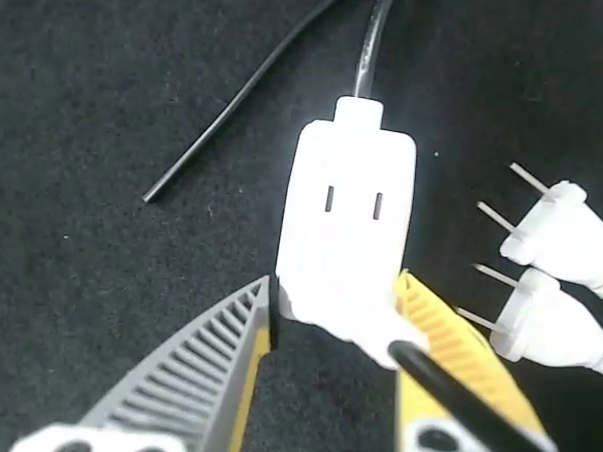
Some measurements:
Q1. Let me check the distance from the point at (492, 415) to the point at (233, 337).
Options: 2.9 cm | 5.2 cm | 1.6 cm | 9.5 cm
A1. 5.2 cm

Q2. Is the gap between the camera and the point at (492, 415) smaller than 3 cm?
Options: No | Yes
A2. No

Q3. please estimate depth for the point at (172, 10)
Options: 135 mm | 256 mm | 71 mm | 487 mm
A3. 135 mm

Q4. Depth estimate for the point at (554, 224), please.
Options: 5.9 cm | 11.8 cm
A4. 11.8 cm

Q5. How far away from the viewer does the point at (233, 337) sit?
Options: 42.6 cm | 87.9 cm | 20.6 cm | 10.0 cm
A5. 10.0 cm

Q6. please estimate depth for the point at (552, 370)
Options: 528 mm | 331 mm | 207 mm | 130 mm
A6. 130 mm

